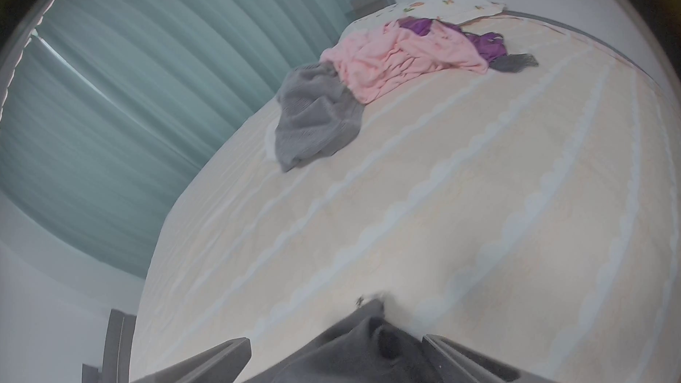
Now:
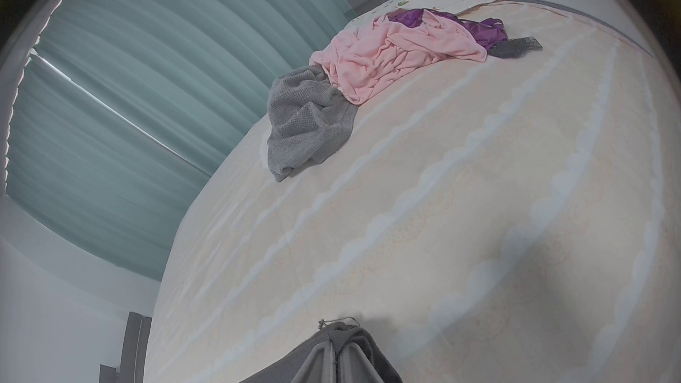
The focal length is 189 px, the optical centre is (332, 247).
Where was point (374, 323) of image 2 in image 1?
[395, 301]
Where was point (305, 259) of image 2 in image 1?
[321, 243]
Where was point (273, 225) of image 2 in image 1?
[282, 214]
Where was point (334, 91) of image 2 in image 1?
[344, 89]
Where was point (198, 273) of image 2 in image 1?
[194, 264]
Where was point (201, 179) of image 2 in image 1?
[191, 172]
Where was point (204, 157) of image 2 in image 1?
[194, 150]
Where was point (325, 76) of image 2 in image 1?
[335, 73]
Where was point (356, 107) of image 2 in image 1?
[363, 105]
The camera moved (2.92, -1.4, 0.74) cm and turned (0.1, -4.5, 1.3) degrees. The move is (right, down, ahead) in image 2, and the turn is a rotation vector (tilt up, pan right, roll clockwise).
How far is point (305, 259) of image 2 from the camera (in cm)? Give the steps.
In image 1: (321, 243)
Lens distortion: small
Without the rotation = (321, 243) rotated by (-0.1, 4.5, -1.3) degrees = (336, 243)
Shift in x = 336 - 305 = 31 px
Pixels from centre = 336 - 332 = 4 px
Depth = (focal length · move right - pixels from centre · move ahead) / shift = (189 · 2.92 - 4 · 0.74) / 31 = (551.88 - 2.96) / 31 = 548.92 / 31 = 17.7 cm
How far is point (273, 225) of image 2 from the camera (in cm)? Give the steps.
In image 1: (282, 214)
Lens distortion: small
Without the rotation = (282, 214) rotated by (-0.1, 4.5, -1.3) degrees = (297, 216)
Shift in x = 297 - 273 = 24 px
Pixels from centre = 297 - 332 = -35 px
Depth = (focal length · move right - pixels from centre · move ahead) / shift = (189 · 2.92 - (-35) · 0.74) / 24 = (551.88 - (-25.9)) / 24 = 577.78 / 24 = 24.1 cm
